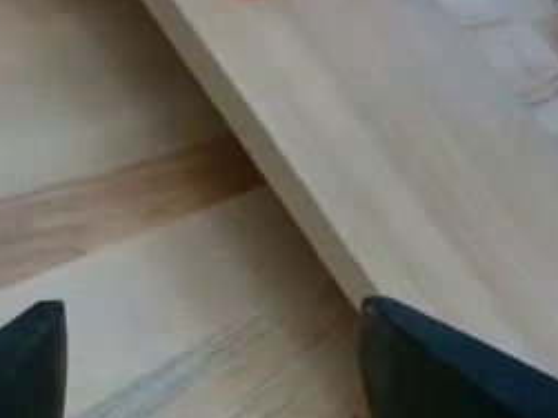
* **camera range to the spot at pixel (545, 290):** 31.4 centimetres
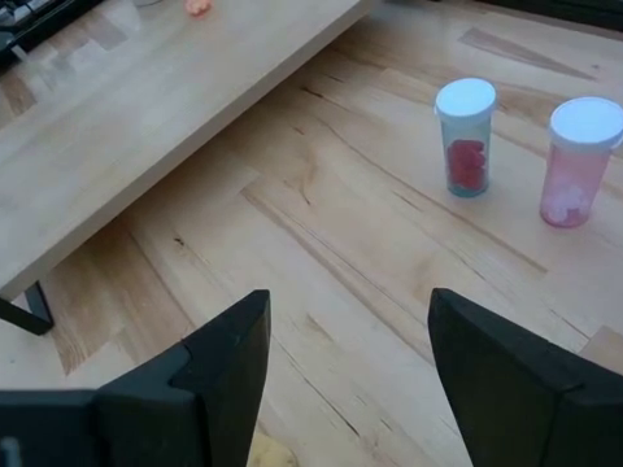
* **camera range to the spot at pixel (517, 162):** 24.4 centimetres
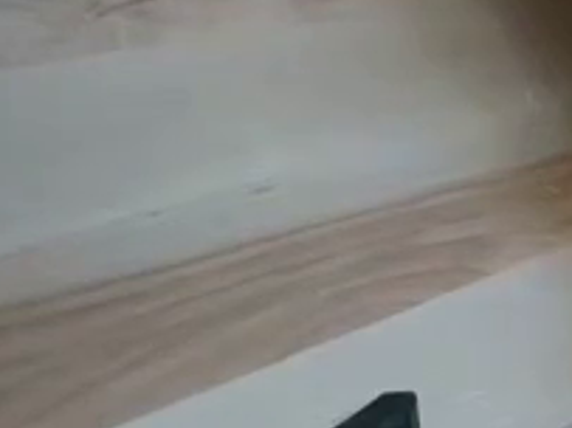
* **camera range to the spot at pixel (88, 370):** 19.9 centimetres
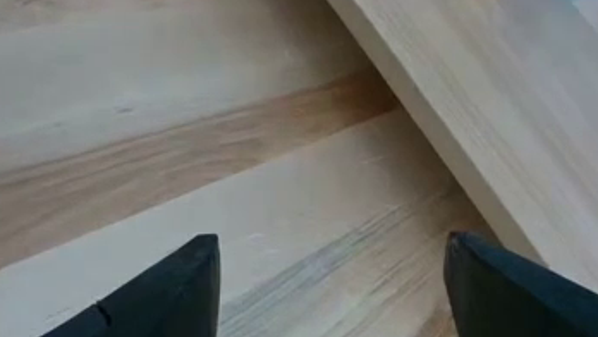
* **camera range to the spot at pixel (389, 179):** 27.5 centimetres
